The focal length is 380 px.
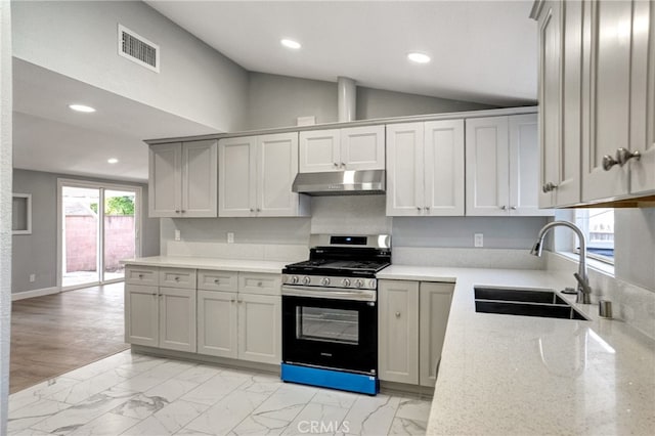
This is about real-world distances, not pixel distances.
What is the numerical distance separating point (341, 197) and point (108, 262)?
665cm

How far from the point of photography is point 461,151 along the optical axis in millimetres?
3047

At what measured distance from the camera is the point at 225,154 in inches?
147

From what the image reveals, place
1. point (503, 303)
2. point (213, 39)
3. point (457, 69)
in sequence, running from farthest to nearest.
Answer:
point (213, 39), point (457, 69), point (503, 303)

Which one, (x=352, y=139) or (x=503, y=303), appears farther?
(x=352, y=139)

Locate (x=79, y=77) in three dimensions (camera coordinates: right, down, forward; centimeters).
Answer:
(-148, -84, 228)

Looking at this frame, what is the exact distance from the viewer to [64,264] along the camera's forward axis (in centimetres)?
731

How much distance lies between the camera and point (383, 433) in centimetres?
238

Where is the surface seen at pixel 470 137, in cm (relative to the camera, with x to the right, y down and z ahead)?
(113, -64, 303)

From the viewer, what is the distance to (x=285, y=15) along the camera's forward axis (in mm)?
2453

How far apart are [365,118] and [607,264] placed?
227cm

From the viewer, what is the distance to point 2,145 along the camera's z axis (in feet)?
5.40

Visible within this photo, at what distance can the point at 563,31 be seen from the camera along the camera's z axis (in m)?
1.20

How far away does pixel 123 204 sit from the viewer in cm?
847

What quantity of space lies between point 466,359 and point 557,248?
7.25 ft

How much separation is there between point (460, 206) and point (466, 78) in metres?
0.96

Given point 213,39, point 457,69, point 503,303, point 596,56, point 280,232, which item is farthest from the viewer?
point 280,232

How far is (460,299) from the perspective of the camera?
6.42 feet

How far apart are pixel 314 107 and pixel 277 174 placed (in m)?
0.79

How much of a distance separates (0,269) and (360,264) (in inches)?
91.4

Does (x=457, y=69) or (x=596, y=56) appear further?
(x=457, y=69)

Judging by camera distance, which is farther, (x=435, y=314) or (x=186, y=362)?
(x=186, y=362)

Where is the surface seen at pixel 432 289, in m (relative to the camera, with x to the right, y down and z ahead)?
(0.76, 0.52, 2.79)
